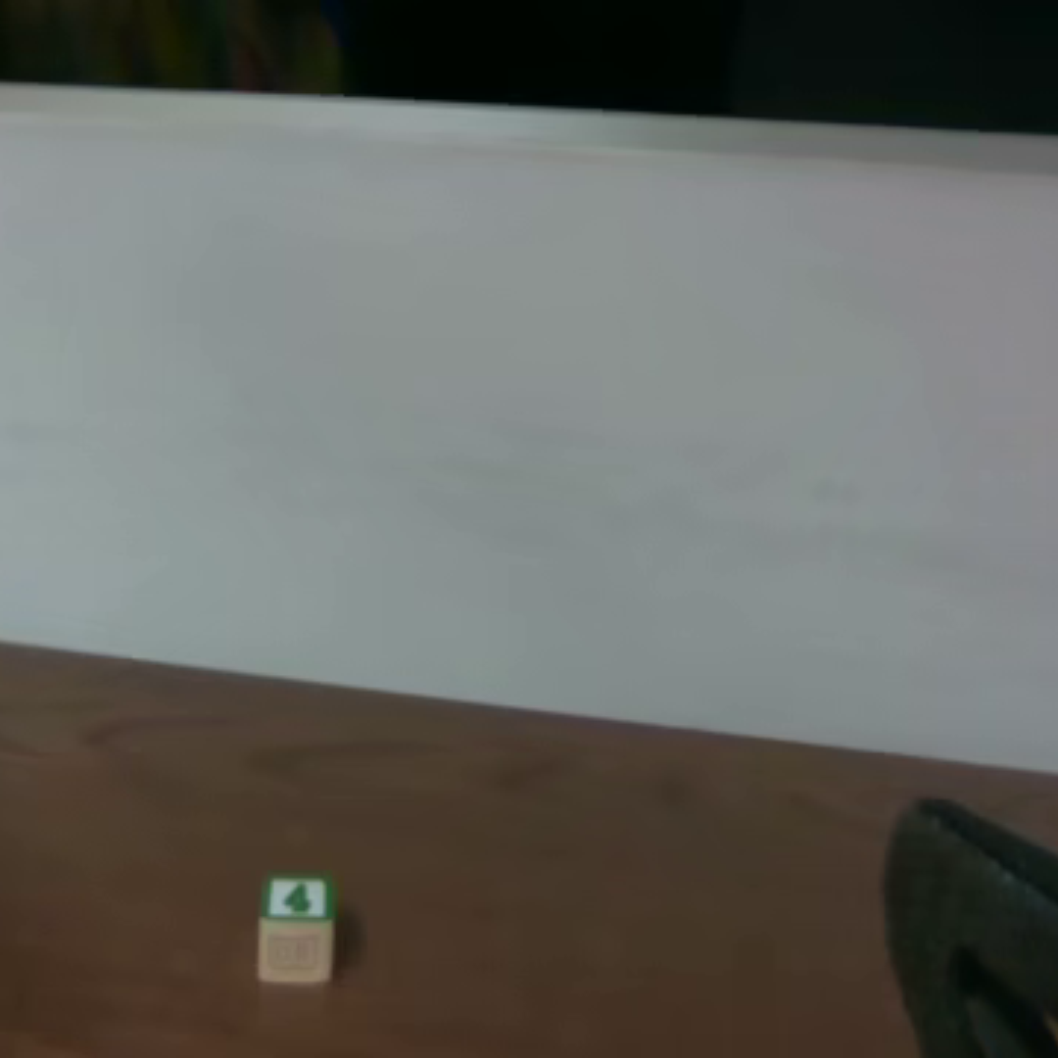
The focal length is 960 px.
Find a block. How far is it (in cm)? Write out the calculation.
Location: (301, 894)
Opposite edges: (260, 930), (333, 930)
Span in the image = 333 - 260 = 73 px
Real span ≈ 2.9 cm
Distance = focal length · real span / span in the image = 960 · 2.9 / 73 = 38.1 cm
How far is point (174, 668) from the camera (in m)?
0.651
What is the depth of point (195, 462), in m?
0.643
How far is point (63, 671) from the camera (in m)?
0.638
